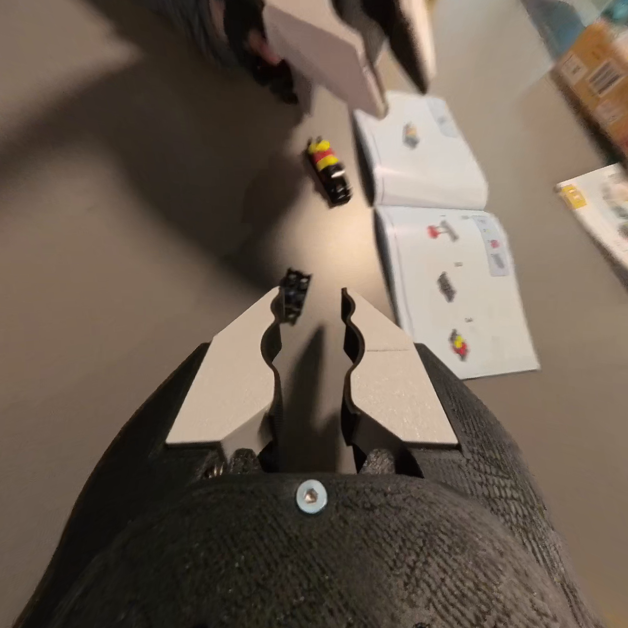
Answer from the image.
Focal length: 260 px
The spot at pixel (204,106): how much farther than the spot at pixel (273,381)? -> about 120 millimeters
Tell me the distance from the viewpoint to the spot at pixel (617,398). -> about 199 millimeters
Straight-line distance, the spot at pixel (57,165) to the spot at pixel (617,398)? -> about 417 millimeters
what depth is the spot at pixel (57,165) at -> about 161 millimeters
